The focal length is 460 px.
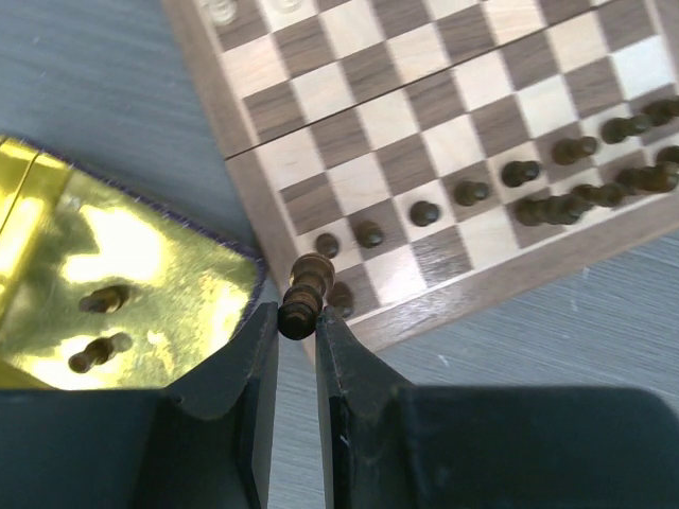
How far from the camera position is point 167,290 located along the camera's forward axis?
0.290 metres

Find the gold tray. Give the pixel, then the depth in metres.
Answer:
(169,287), 0.289 metres

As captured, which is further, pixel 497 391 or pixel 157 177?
pixel 157 177

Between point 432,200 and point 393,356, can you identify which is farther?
point 393,356

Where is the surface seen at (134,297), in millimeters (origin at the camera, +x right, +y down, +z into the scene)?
(-133, 28, 288)

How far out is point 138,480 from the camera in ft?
0.110

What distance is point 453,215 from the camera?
28.3 centimetres

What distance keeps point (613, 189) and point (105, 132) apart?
0.304 m

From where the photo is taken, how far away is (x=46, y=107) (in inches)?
11.09

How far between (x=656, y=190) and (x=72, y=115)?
13.75 inches

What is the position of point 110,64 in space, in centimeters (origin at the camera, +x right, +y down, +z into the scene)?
(-14.7, -12.3, 28.4)

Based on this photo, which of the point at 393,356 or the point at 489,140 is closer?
the point at 489,140

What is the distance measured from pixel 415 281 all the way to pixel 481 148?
0.089m

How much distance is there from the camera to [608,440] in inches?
1.27

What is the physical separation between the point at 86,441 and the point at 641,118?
1.014ft

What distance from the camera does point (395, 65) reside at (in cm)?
27.6

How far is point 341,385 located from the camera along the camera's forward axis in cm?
8.1

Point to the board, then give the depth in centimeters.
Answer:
(413,106), 27.8 centimeters

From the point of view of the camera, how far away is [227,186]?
0.295m
